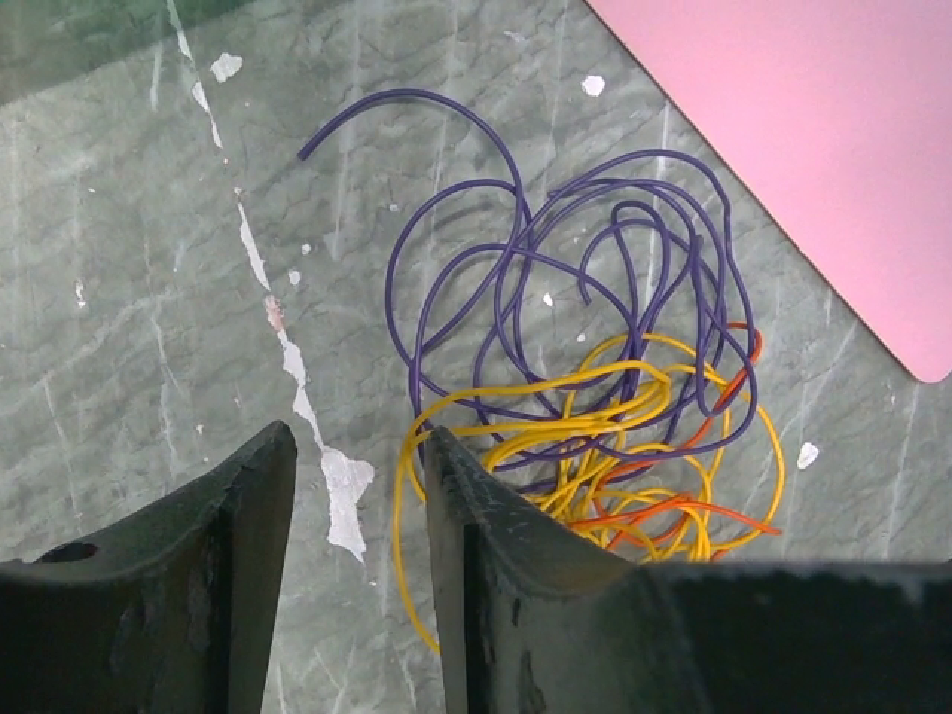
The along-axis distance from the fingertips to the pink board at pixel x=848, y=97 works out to 0.132 meters.
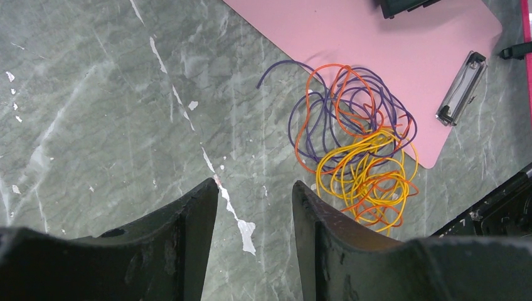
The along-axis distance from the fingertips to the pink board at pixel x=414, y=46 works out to 0.206 meters.
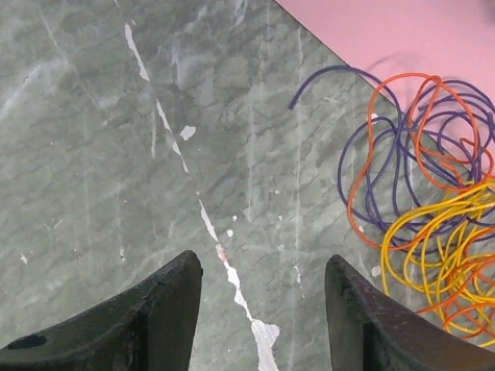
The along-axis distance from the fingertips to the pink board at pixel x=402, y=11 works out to 0.190 meters.
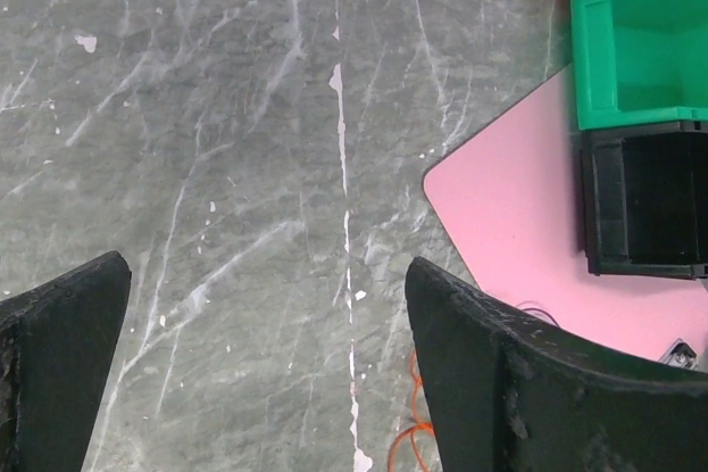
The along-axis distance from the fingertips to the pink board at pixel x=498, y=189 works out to 0.191 meters.
